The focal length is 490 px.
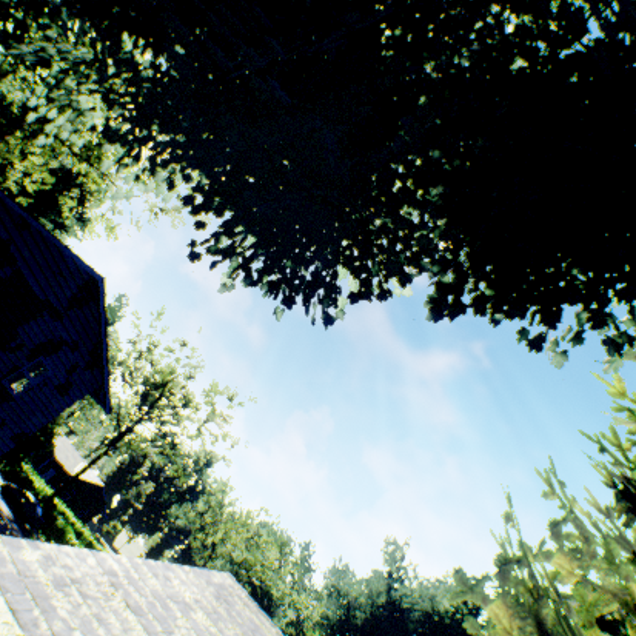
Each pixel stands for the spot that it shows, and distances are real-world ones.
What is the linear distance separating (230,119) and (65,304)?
47.9 ft

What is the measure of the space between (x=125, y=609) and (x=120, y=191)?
37.4 feet

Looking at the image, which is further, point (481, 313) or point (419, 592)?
point (419, 592)

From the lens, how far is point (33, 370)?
21.8 m

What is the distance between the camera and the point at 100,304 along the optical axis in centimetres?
1872

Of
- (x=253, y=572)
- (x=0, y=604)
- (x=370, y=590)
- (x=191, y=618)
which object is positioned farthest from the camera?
(x=253, y=572)

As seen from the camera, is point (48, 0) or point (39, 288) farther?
point (39, 288)

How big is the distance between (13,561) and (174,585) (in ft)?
9.78

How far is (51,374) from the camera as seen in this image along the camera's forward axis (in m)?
19.1

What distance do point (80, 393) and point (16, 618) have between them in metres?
17.9

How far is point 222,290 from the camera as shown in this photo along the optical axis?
766cm

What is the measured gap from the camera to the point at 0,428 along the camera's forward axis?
60.7 ft

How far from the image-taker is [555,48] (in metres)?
7.36

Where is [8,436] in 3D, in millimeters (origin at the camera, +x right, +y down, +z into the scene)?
(-12066, 4567, 18885)

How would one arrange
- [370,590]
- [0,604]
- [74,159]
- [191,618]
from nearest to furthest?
[0,604] → [191,618] → [74,159] → [370,590]

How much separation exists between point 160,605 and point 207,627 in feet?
2.87

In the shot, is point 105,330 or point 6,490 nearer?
point 105,330

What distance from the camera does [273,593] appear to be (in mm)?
77009

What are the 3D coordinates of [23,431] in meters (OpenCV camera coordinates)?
(-11.72, 4.48, 19.32)

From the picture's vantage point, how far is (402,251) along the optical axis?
6989 millimetres

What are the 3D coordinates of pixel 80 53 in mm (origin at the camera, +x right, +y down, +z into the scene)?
(-6579, -7352, 13142)

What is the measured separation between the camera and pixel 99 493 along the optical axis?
67727 millimetres

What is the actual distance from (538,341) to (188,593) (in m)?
6.18
